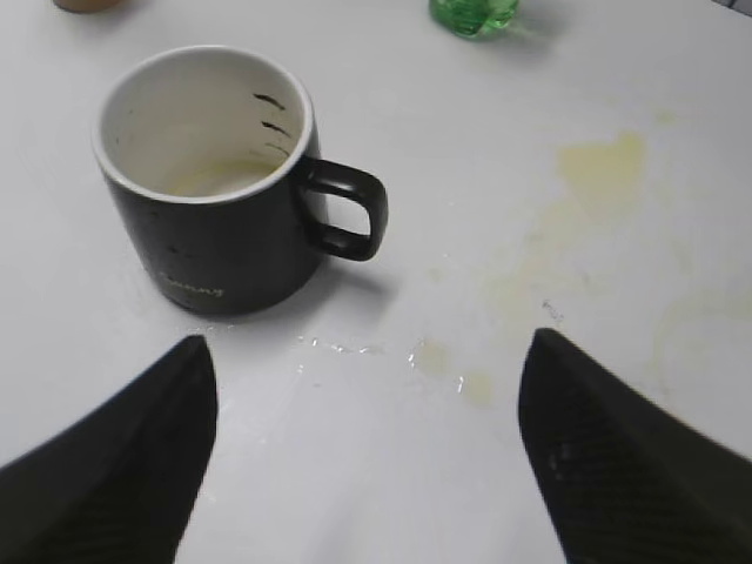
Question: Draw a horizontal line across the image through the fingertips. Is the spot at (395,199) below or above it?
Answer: Above.

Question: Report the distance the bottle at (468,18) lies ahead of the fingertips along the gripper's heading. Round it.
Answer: About 0.29 metres.

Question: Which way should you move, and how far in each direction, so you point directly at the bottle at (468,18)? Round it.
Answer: 0.07 metres to the right, 0.06 metres up.

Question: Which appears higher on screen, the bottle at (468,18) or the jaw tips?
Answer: The bottle at (468,18).

